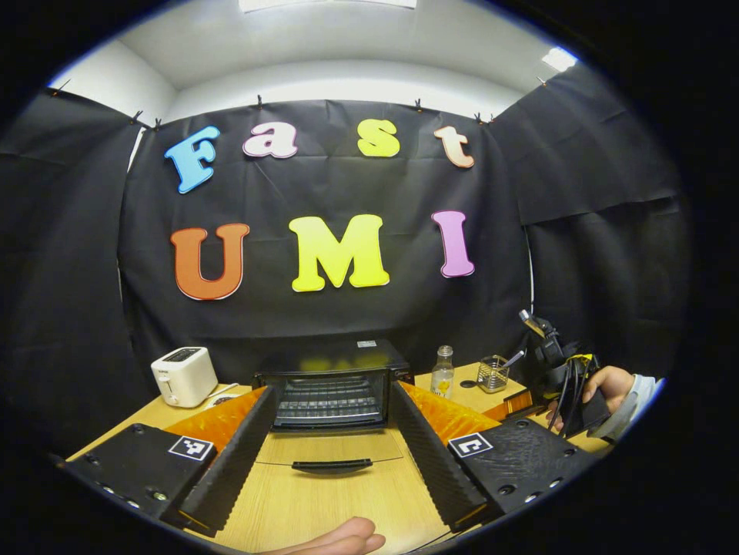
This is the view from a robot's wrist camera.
**Quick one: the black electric oven at (330, 359) nearer the lens than the door handle at (332, 465)?**
no

**How long would a straight line from the black electric oven at (330, 359) to the door handle at (332, 465) be? (in mm)**
approx. 255 mm

**camera to the white toaster at (182, 375) distance pls
(in mm)**
approx. 428 mm

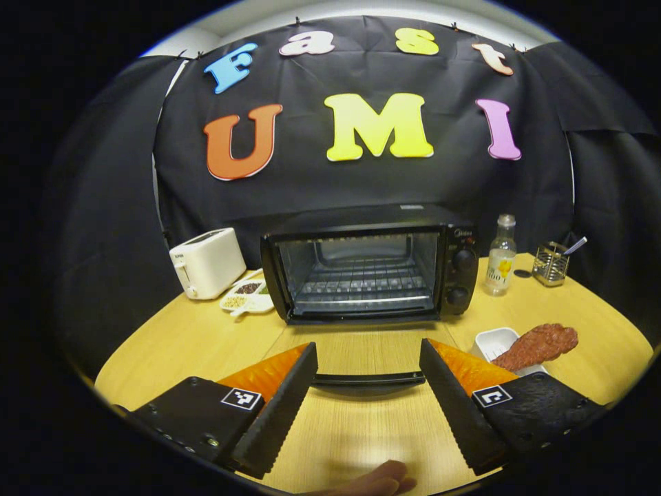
**Quick one: the electric oven at (368, 265) nearer the lens than pixel (193, 200)?**
yes

**How long would a straight line from pixel (193, 200) to pixel (308, 253) be? (in mm)**
approx. 510 mm

**camera to the white toaster at (206, 262) distance pls
(in mm)**
approx. 464 mm

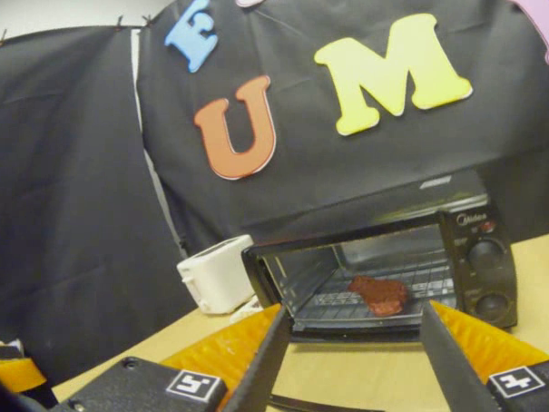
**Quick one: pixel (176, 104) nearer the lens than pixel (275, 18)?**
no

**How long would a straight line from pixel (302, 300) to pixel (472, 146) be? (in mm)**
approx. 522 mm

**camera to the oven at (482, 275) distance pls
(in mm)**
approx. 240 mm

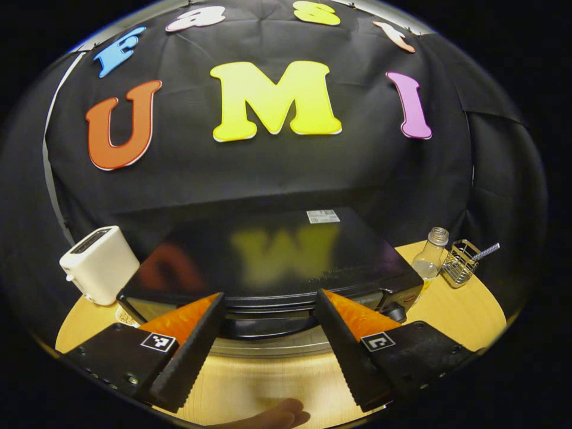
**Quick one: the electric oven at (275, 262) nearer the lens than pixel (358, 128)?**
yes

**How long would a straight line from the electric oven at (275, 262) to pixel (354, 308) be? (in mm)**
approx. 93 mm

**camera to pixel (319, 128) distance pls
(in mm)**
approx. 426 mm

